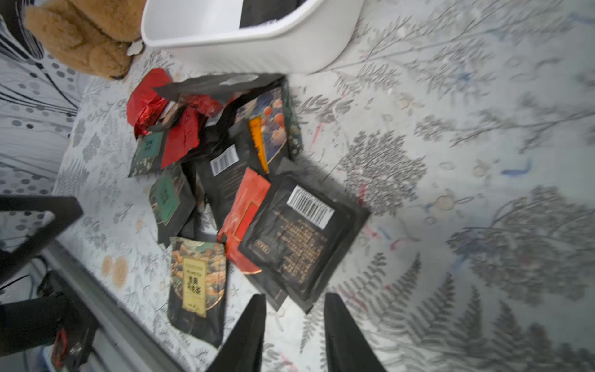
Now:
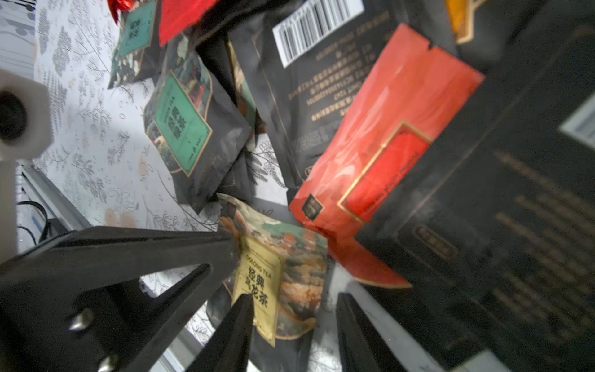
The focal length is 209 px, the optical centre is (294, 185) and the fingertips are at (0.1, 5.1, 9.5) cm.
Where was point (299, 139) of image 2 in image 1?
[220, 206]
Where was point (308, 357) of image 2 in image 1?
[223, 315]
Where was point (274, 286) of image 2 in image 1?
[203, 279]
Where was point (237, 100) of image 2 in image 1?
[195, 188]
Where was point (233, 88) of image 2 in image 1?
[194, 182]
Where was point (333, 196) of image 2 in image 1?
[231, 231]
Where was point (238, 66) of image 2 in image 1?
[197, 173]
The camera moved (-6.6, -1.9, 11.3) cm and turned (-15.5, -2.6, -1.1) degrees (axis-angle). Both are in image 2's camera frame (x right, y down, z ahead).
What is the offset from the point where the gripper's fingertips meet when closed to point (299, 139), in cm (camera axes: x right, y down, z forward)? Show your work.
Same point in image 1: (220, 206)
Lens distortion: small
Corrected for the turn = (220, 206) rotated by (15.5, 2.6, 1.1) degrees = (230, 148)
Shift in x = 230 − 299 = -69 px
Pixels from centre = 230 − 294 = -64 px
Depth = (focal length × move right − pixels from centre × move ahead) ÷ shift = (209 × (-6.6) − (-64) × 11.3) ÷ (-69) = (-1379.4 − (-723.2)) ÷ (-69) = -656.2 ÷ (-69) = 9.5 cm
Right of the camera = (x − centre x) × depth ÷ focal length = (299 − 294) × 9.5 ÷ 209 = 0.2 cm
Down from the camera = (y − centre y) × depth ÷ focal length = (139 − 185) × 9.5 ÷ 209 = -2.1 cm
Offset = (right, down, depth) − fingertips = (0.2, -2.1, 9.5) − (0.1, 5.1, 9.5) = (0.1, -7.2, 0.0) cm
Between the fingers? no
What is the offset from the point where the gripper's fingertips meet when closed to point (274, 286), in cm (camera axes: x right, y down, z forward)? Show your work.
Same point in image 1: (203, 279)
Lens distortion: small
Corrected for the turn = (203, 279) rotated by (15.5, 2.6, 1.1) degrees = (219, 215)
Shift in y = 215 − 286 = -71 px
Pixels from centre = 215 − 185 = 30 px
Depth = (focal length × move down − pixels from centre × move ahead) ÷ shift = (209 × (-1.9) − 30 × 11.3) ÷ (-71) = (-397.1 − 339) ÷ (-71) = -736.1 ÷ (-71) = 10.4 cm
Right of the camera ≈ -1.0 cm
Down from the camera ≈ 4.7 cm
Offset = (right, down, depth) − fingertips = (-1.0, 4.7, 10.4) − (0.1, 5.1, 9.5) = (-1.1, -0.4, 0.9) cm
Between the fingers? maybe
